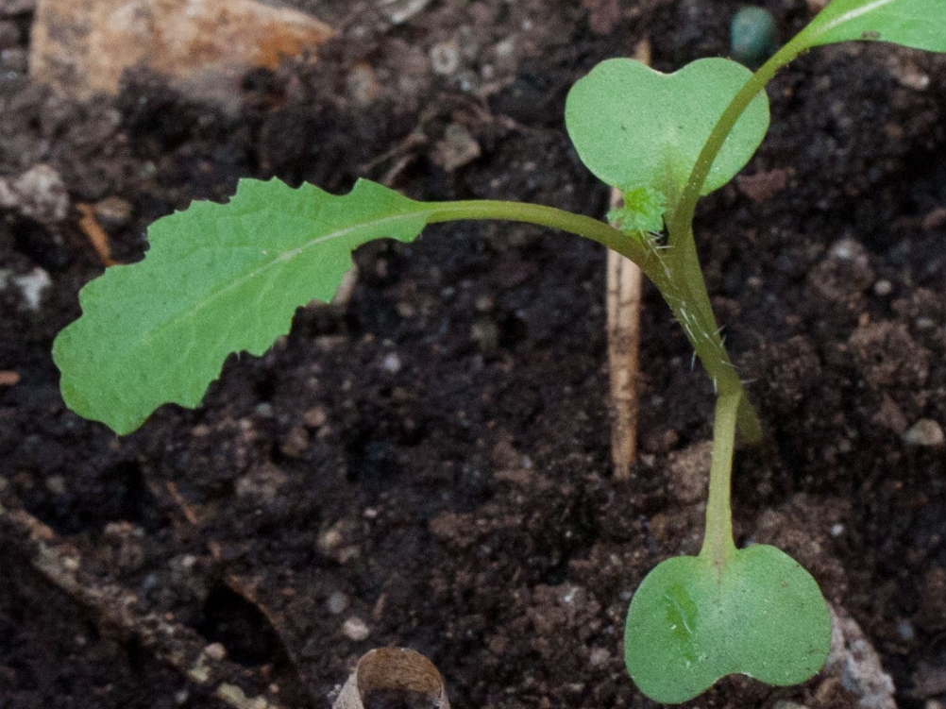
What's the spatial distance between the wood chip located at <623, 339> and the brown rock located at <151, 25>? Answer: The Euclidean distance from the wood chip located at <623, 339> to the brown rock located at <151, 25> measures 2in.
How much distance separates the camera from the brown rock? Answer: The camera's distance to the brown rock comes out to 6in.
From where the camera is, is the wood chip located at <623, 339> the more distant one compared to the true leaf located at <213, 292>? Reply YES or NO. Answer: YES.
